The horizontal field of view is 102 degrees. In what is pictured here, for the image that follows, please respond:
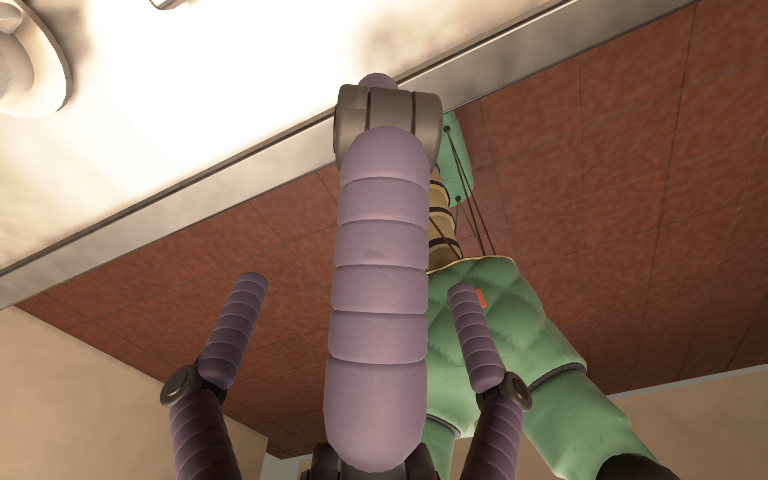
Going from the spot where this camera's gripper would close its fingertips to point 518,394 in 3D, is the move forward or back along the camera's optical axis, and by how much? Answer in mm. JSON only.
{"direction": "back", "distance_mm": 20}

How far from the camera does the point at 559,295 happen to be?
2261 millimetres

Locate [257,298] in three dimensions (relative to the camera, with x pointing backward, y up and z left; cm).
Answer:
(-13.2, -2.5, 5.4)

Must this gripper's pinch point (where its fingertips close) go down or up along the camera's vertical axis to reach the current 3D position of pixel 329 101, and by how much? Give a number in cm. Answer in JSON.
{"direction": "up", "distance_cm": 15.1}

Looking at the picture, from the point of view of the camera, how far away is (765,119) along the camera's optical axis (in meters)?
1.481

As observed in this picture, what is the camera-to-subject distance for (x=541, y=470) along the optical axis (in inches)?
128.17

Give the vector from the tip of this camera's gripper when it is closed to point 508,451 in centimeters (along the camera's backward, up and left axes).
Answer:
(4.0, -6.2, -4.5)

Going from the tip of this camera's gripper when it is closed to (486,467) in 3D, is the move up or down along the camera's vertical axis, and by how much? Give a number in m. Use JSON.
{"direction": "down", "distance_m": 0.062}

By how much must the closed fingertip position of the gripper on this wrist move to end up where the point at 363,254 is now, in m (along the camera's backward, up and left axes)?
(0.091, -0.002, -0.006)

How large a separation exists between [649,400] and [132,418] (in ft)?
16.246

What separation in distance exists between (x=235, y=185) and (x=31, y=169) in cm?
25.3

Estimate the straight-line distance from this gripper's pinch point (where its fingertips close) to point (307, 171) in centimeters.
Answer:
25.2

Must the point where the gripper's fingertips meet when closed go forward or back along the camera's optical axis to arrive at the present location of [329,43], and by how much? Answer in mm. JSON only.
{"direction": "forward", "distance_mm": 173}

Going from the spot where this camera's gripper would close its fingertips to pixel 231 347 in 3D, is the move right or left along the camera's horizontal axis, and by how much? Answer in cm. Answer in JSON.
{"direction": "left", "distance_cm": 4.7}

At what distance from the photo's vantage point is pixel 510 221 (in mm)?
1818

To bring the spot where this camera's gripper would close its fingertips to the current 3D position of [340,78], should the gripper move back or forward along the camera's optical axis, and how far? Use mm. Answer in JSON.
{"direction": "forward", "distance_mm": 193}

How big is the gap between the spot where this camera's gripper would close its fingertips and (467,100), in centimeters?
24.8

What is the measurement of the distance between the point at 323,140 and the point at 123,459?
338.6 centimetres

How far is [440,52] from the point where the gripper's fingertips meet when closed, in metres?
0.269

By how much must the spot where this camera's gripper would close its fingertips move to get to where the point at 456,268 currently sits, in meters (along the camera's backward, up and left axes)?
(-0.543, -0.062, -0.165)
